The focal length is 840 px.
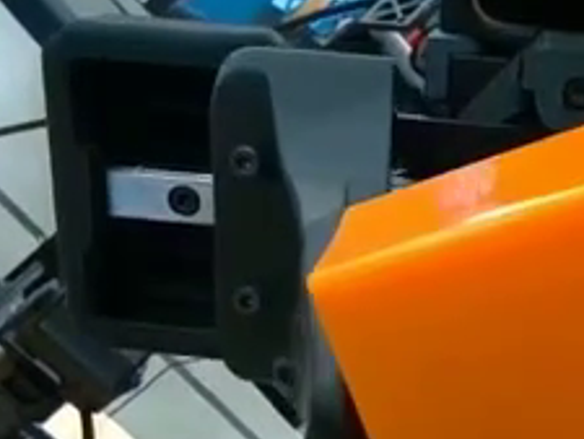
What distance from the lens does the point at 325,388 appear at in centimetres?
8.8

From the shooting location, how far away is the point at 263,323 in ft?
0.49

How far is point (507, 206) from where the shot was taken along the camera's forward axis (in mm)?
68

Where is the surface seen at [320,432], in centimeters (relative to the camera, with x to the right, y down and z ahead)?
(0.3, 2.2, 8.7)

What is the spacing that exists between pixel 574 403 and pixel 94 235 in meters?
0.12

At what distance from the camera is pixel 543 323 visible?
0.07 meters

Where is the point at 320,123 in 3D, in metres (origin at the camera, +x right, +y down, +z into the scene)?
(0.005, -0.015, 0.133)

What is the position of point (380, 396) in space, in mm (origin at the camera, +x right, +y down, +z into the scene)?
(8, 15, 73)

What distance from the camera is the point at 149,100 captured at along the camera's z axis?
163mm

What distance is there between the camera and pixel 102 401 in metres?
0.61

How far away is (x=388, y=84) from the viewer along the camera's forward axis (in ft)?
0.45

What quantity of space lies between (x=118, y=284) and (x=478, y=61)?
0.08 metres

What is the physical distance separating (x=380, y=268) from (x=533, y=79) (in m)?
0.09

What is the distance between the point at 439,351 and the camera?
0.231ft

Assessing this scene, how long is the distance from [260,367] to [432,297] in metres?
0.09

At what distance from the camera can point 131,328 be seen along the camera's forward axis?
172mm

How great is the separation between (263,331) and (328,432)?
0.210 feet

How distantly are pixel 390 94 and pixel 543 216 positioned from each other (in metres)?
0.07
